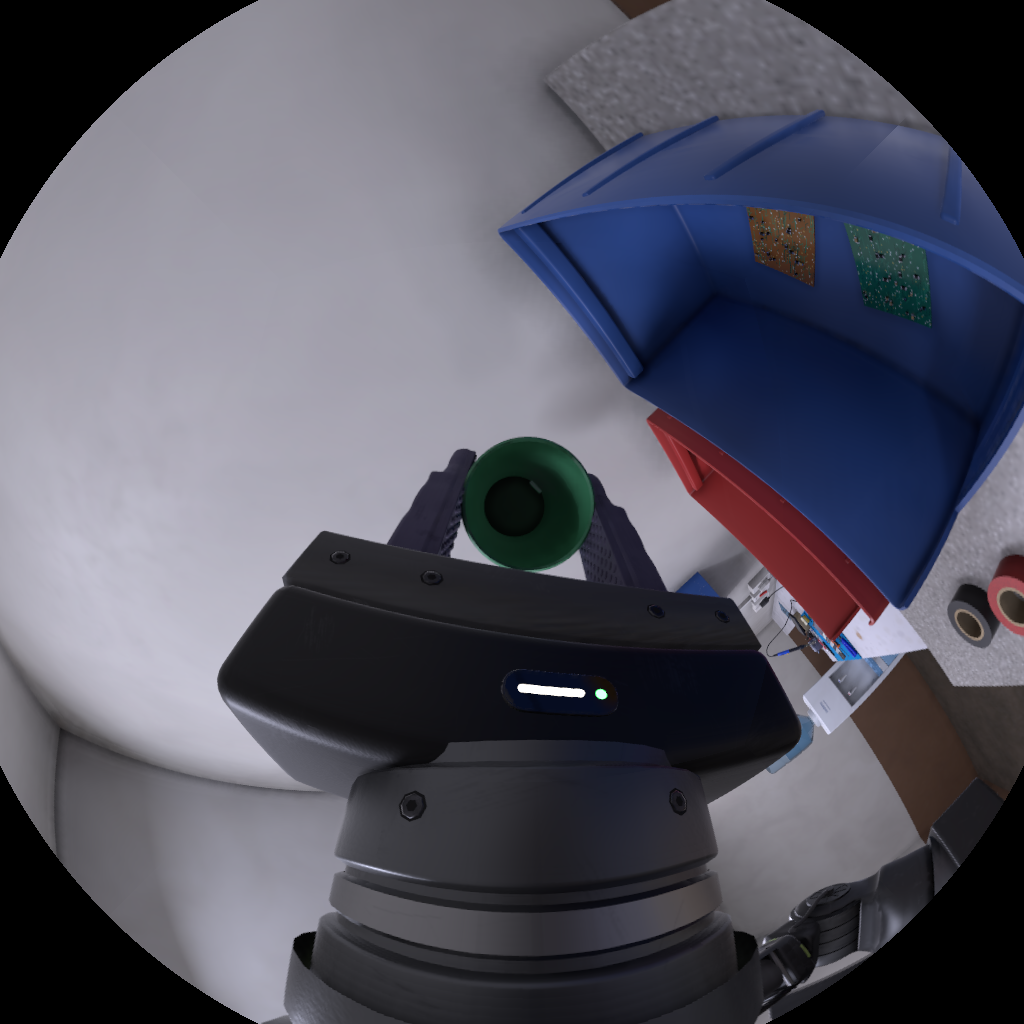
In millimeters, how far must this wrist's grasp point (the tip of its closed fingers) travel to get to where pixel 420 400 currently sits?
110

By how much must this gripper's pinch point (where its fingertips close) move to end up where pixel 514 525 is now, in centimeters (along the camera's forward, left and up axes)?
(4.0, 0.5, -2.5)

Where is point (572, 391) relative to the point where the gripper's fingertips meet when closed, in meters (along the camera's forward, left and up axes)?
(0.093, -0.045, 0.086)

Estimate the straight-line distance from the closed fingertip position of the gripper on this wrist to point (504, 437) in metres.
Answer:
0.109

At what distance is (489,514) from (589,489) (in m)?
0.094

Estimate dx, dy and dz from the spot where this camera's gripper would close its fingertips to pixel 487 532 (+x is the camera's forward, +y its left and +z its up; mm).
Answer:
(3, 20, -28)

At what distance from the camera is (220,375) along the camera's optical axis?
0.160 metres

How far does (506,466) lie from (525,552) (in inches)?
1.93

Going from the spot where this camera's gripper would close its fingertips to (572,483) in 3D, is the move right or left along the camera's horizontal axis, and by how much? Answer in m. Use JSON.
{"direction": "right", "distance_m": 0.022}

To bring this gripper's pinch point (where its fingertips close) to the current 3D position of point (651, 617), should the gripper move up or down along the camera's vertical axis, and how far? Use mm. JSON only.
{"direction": "down", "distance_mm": 40}

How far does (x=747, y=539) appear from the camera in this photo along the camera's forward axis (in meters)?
0.300

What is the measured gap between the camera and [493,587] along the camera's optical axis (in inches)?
2.76

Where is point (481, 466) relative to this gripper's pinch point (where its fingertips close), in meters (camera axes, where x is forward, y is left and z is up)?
(-0.037, 0.020, 0.003)

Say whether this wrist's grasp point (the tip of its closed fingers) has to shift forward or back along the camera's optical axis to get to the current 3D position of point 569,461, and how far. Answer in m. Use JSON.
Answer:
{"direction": "back", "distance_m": 0.037}

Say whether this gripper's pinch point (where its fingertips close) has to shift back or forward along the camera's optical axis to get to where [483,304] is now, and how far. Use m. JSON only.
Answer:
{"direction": "forward", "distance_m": 0.023}

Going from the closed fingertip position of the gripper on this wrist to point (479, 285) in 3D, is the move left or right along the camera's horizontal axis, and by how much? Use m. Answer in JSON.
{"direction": "left", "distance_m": 0.029}

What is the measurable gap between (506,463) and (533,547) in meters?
0.047

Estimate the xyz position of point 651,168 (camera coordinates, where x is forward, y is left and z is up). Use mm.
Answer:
(68, -48, 117)

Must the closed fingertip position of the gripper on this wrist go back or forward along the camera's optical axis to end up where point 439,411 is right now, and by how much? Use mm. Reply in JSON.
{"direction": "forward", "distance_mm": 62}

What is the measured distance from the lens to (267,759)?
1.798ft
